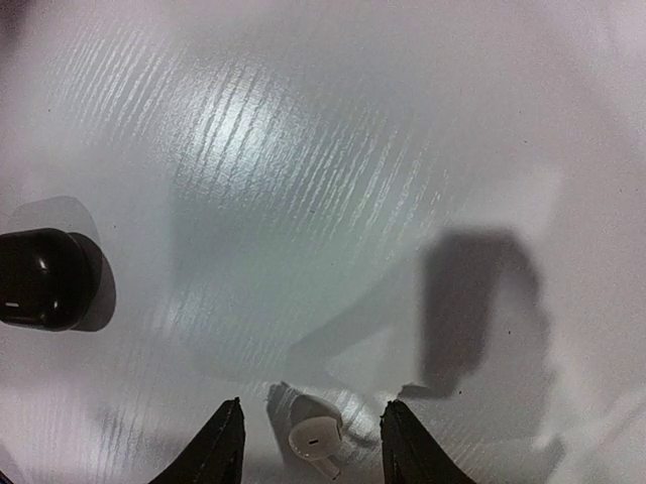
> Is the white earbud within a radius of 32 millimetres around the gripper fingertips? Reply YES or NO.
YES
